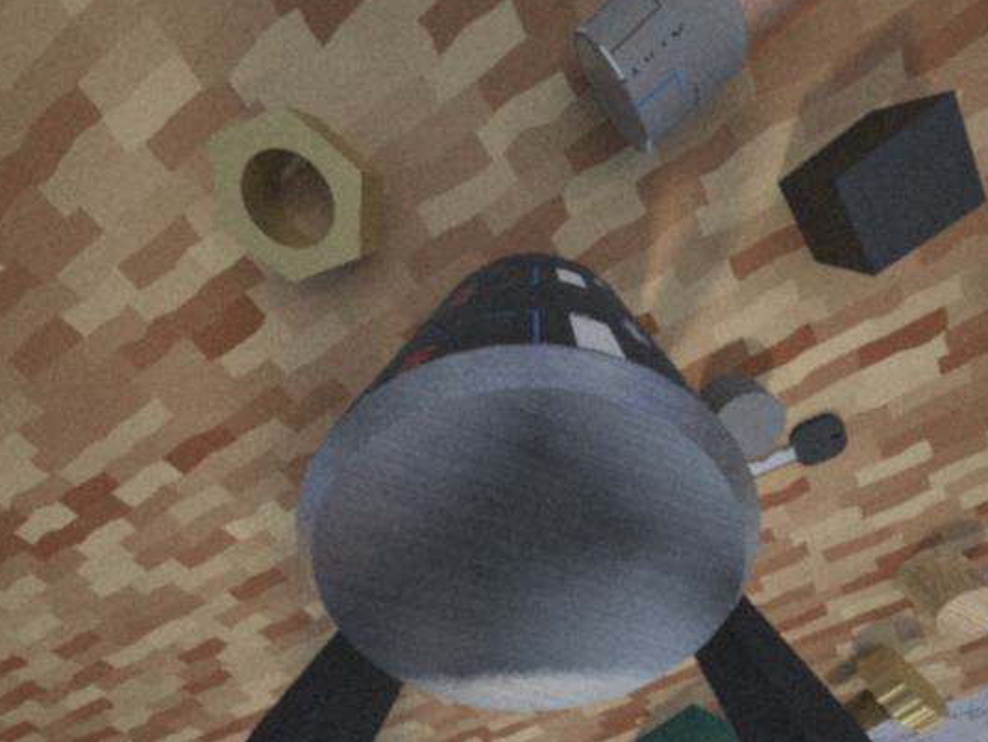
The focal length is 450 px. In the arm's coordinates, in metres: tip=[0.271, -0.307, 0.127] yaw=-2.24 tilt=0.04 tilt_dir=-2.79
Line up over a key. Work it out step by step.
Key: pixel (807, 445)
Where the gripper would land: (550, 455)
Gap right in the image ≈ 0.106 m
Gap up in the image ≈ 0.005 m
Image right, in the arm's axes = (cos(yaw), sin(yaw)) = (cos(-2.24), sin(-2.24)) = (-0.620, -0.784)
Image up, in the arm's axes = (-sin(yaw), cos(yaw)) = (0.784, -0.620)
Move = gap right × image right + gap up × image up = 0.106 × (-0.620, -0.784) + 0.005 × (0.784, -0.620) = (-0.062, -0.086) m
New position = tip + move = (0.271, -0.307) + (-0.062, -0.086) = (0.209, -0.393) m
Length of the move = √((-0.062)² + (-0.086)²) = 0.106 m
Lined up before moving (within 0.02 m)? 0.106 ≥ 0.02, so no
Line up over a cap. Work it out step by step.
Cap: pixel (746, 411)
Where the gripper would land: (550, 455)
Gap right in the image ≈ 0.069 m
Gap up in the image ≈ 0.028 m
Image right, in the arm's axes = (cos(yaw), sin(yaw)) = (cos(-2.24), sin(-2.24)) = (-0.620, -0.784)
Image up, in the arm's axes = (-sin(yaw), cos(yaw)) = (0.784, -0.620)
Move = gap right × image right + gap up × image up = 0.069 × (-0.620, -0.784) + 0.028 × (0.784, -0.620) = (-0.021, -0.071) m
New position = tip + move = (0.271, -0.307) + (-0.021, -0.071) = (0.250, -0.378) m
Length of the move = √((-0.021)² + (-0.071)²) = 0.074 m
Lined up before moving (within 0.02 m)? 0.074 ≥ 0.02, so no
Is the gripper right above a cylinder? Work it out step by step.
Cylinder: pixel (953, 591)
Where the gripper would land: (550, 455)
Gap right in the image ≈ 0.178 m
Gap up in the image ≈ -0.061 m
Image right, in the arm's axes = (cos(yaw), sin(yaw)) = (cos(-2.24), sin(-2.24)) = (-0.620, -0.784)
Image up, in the arm's axes = (-sin(yaw), cos(yaw)) = (0.784, -0.620)
Move = gap right × image right + gap up × image up = 0.178 × (-0.620, -0.784) + (-0.061) × (0.784, -0.620) = (-0.158, -0.102) m
New position = tip + move = (0.271, -0.307) + (-0.158, -0.102) = (0.113, -0.409) m
Length of the move = √((-0.158)² + (-0.102)²) = 0.188 m
Lined up (within 0.02 m)? 0.188 ≥ 0.02, so no
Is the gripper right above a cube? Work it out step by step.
Cube: pixel (885, 185)
Where the gripper would land: (550, 455)
Gap right in the image ≈ 0.087 m
Gap up in the image ≈ 0.098 m
Image right, in the arm's axes = (cos(yaw), sin(yaw)) = (cos(-2.24), sin(-2.24)) = (-0.620, -0.784)
Image up, in the arm's axes = (-sin(yaw), cos(yaw)) = (0.784, -0.620)
Move = gap right × image right + gap up × image up = 0.087 × (-0.620, -0.784) + 0.098 × (0.784, -0.620) = (0.023, -0.129) m
New position = tip + move = (0.271, -0.307) + (0.023, -0.129) = (0.294, -0.436) m
Length of the move = √(0.023² + (-0.129)²) = 0.131 m
Lined up (within 0.02 m)? 0.131 ≥ 0.02, so no
